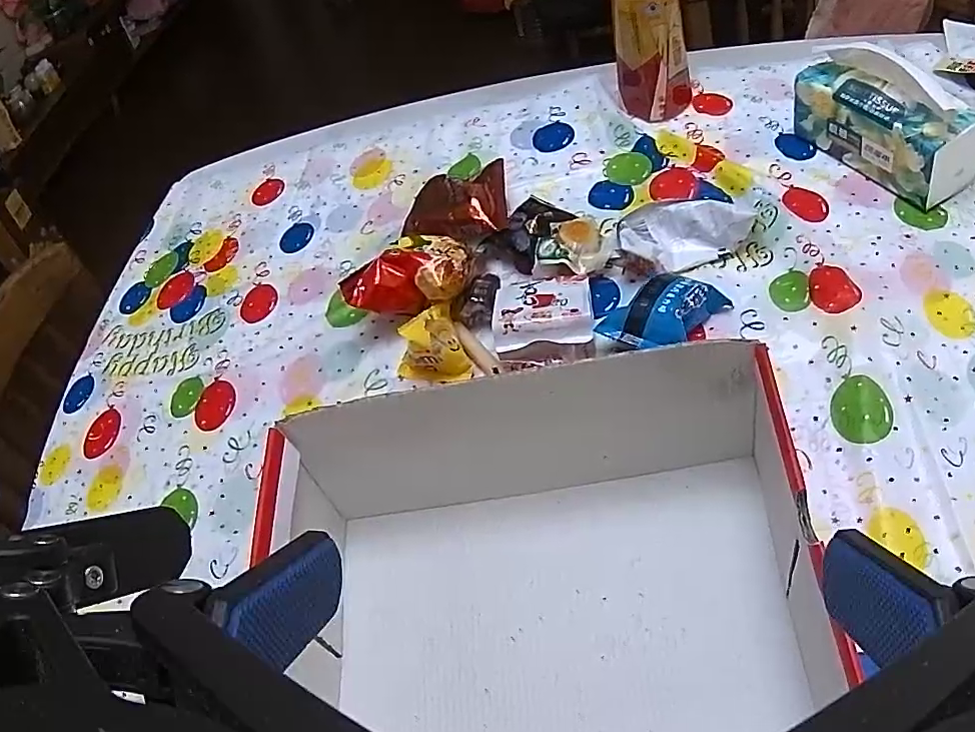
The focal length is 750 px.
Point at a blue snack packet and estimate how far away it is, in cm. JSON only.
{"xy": [671, 303], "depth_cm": 51.0}
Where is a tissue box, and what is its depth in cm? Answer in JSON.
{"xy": [866, 105], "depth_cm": 57.3}
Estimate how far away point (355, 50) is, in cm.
258.9
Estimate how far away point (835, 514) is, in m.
0.428
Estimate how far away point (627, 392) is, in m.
0.413
